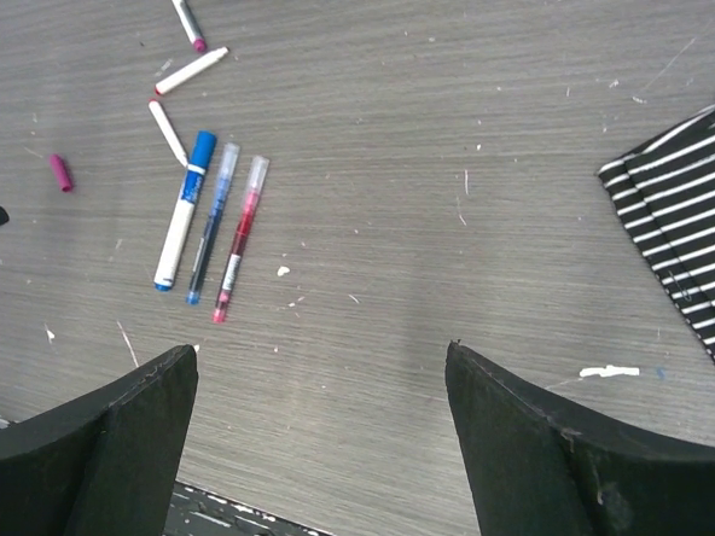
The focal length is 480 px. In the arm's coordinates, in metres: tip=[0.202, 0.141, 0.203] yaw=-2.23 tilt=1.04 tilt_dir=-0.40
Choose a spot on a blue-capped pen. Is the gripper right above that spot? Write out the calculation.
Blue-capped pen: at (231, 150)
Spot straight below the gripper: (435, 349)
Error right in the picture ≈ -0.163 m
Error up in the picture ≈ 0.168 m
Picture right, in the arm's axes = (cos(yaw), sin(yaw)) = (cos(-2.23), sin(-2.23)) = (-0.612, -0.790)
Picture up, in the arm's axes = (-sin(yaw), cos(yaw)) = (0.790, -0.612)
Move = error right · picture right + error up · picture up = -0.163 · (-0.612, -0.790) + 0.168 · (0.790, -0.612) = (0.232, 0.026) m
Target = tip + move = (0.202, 0.141) + (0.232, 0.026) = (0.434, 0.167) m
Length of the move = √(0.232² + 0.026²) = 0.233 m
Lined up (within 0.02 m)? 0.233 ≥ 0.02, so no
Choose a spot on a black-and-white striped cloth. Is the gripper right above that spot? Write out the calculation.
Black-and-white striped cloth: at (661, 186)
Spot straight below the gripper: (435, 349)
Error right in the picture ≈ 0.136 m
Error up in the picture ≈ 0.094 m
Picture right, in the arm's axes = (cos(yaw), sin(yaw)) = (cos(-2.23), sin(-2.23)) = (-0.612, -0.790)
Picture up, in the arm's axes = (-sin(yaw), cos(yaw)) = (0.790, -0.612)
Move = error right · picture right + error up · picture up = 0.136 · (-0.612, -0.790) + 0.094 · (0.790, -0.612) = (-0.009, -0.165) m
Target = tip + move = (0.202, 0.141) + (-0.009, -0.165) = (0.193, -0.024) m
Length of the move = √((-0.009)² + (-0.165)²) = 0.165 m
Lined up (within 0.02 m)? 0.165 ≥ 0.02, so no
